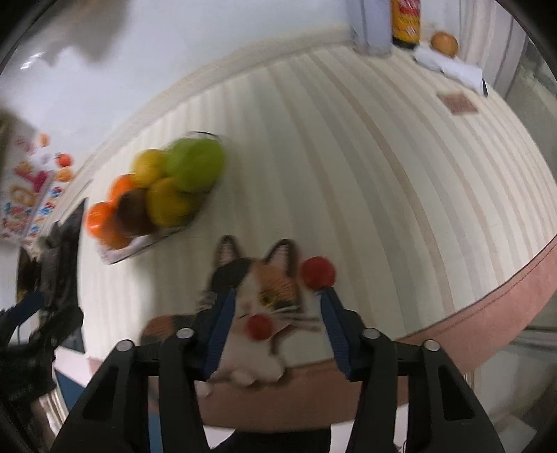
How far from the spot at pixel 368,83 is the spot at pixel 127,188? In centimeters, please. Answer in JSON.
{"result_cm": 39.0}

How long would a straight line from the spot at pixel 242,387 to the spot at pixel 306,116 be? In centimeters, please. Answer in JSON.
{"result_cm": 33.2}

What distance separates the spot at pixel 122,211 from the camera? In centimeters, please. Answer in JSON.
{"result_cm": 20.7}

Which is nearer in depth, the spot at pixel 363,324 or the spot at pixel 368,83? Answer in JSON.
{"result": "spot at pixel 363,324"}

